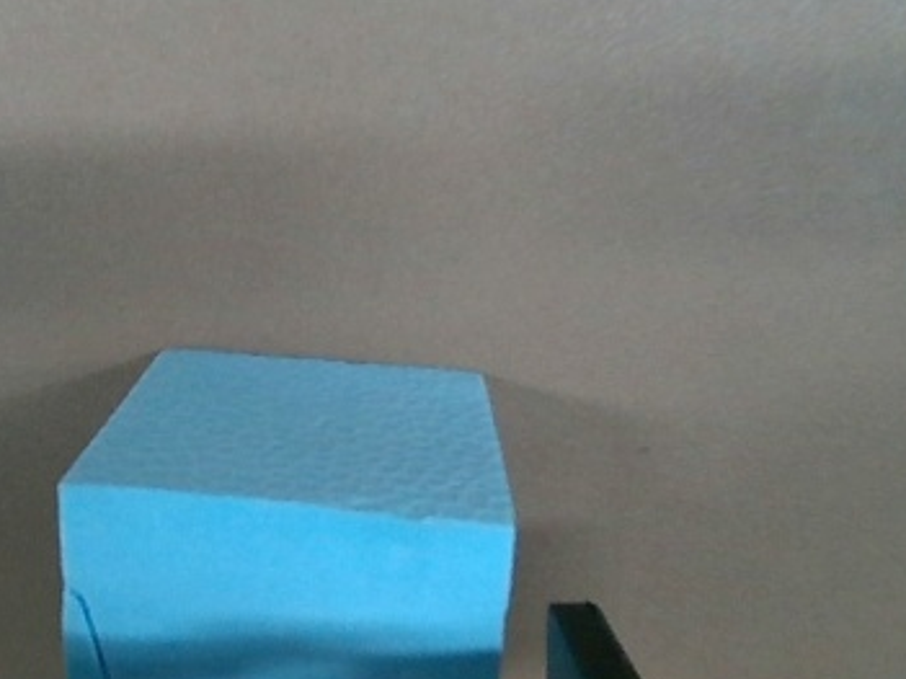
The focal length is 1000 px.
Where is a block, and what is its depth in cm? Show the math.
Pixel: (290, 530)
Edge pixels: (63, 615), (504, 615)
Size in pixels = 504 - 63 = 441 px
Actual size ≈ 5.7 cm
Distance from the camera = focal length · actual size / size in pixels = 1000 · 5.7 / 441 = 12.9 cm
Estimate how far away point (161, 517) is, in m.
0.126
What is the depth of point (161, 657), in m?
0.130
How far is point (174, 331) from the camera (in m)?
0.181
